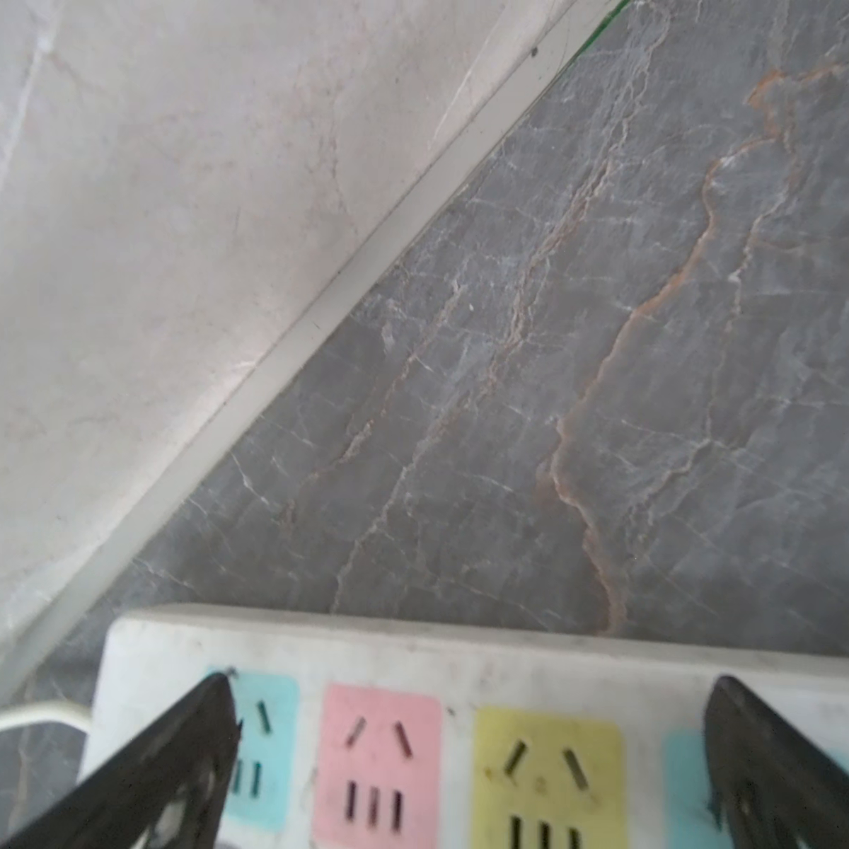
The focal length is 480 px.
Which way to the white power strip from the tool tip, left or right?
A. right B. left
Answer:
B
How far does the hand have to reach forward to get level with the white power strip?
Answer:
1.1 centimetres
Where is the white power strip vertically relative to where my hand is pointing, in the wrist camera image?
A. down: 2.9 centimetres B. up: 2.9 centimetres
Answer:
A
